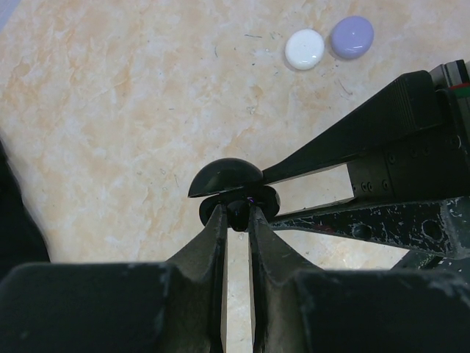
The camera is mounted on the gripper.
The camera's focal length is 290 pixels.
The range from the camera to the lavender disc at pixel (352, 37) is 34.3 cm.
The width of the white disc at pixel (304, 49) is 5.0 cm.
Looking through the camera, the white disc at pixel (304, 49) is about 35.8 cm away.
